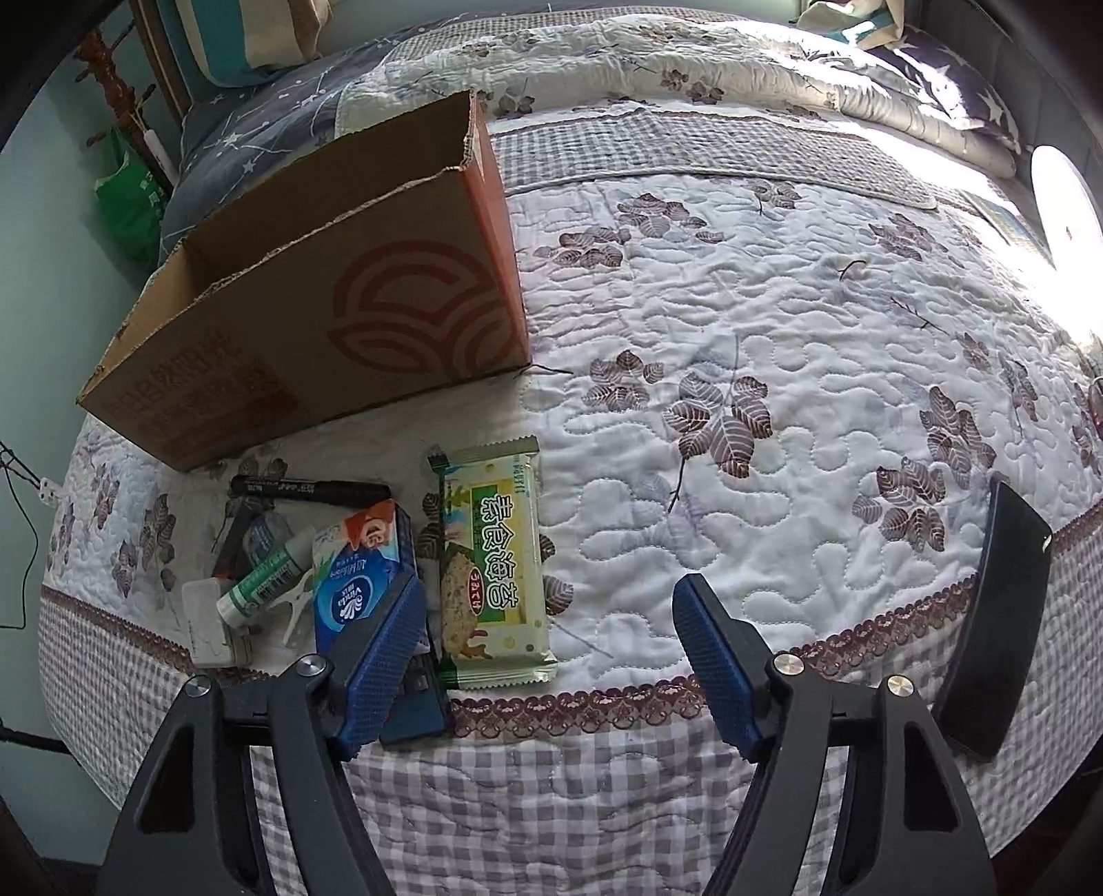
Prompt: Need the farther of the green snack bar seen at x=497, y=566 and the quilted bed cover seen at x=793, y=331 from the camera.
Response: Between the green snack bar seen at x=497, y=566 and the quilted bed cover seen at x=793, y=331, the more distant from the lens is the quilted bed cover.

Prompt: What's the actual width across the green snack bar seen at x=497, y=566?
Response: In reality, the green snack bar seen at x=497, y=566 is 47 millimetres wide.

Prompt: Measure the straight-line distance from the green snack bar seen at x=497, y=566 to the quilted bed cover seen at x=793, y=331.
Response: From the green snack bar seen at x=497, y=566 to the quilted bed cover seen at x=793, y=331 it is 220 millimetres.

